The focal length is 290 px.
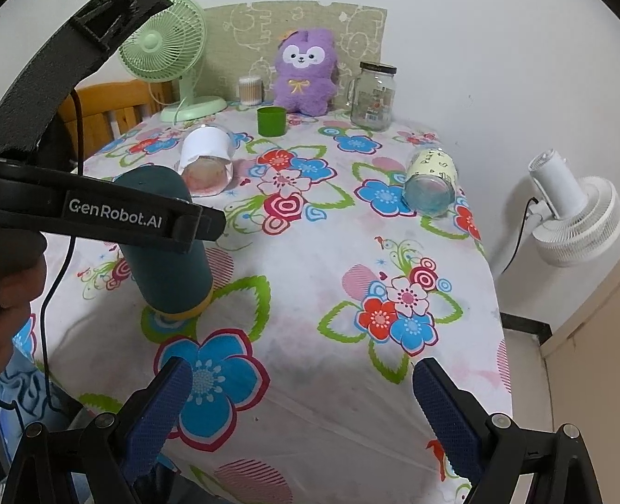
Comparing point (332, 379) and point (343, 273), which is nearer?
point (332, 379)

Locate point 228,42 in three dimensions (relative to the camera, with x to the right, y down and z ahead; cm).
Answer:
(-19.9, -54.4, 56.6)

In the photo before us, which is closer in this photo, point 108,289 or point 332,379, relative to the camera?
point 332,379

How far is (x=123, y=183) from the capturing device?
0.148m

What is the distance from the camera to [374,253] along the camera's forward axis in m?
0.268

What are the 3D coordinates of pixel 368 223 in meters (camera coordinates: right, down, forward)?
(0.062, -0.031, 0.302)

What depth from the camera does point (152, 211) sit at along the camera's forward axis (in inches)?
3.86

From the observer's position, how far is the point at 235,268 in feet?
0.806

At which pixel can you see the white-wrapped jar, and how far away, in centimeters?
(207,158), 29.0 centimeters

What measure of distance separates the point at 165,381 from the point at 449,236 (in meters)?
0.310

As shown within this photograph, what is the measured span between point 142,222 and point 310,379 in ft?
0.469

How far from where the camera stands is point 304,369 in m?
0.183

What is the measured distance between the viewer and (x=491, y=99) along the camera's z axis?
522 mm

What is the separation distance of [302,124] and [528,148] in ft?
1.947

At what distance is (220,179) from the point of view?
322mm

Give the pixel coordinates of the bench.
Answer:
[304,262]

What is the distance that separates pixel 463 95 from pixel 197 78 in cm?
63.2

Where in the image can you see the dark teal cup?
(168, 248)

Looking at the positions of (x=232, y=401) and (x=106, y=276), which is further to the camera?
(x=106, y=276)

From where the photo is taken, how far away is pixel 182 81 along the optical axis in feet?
1.799
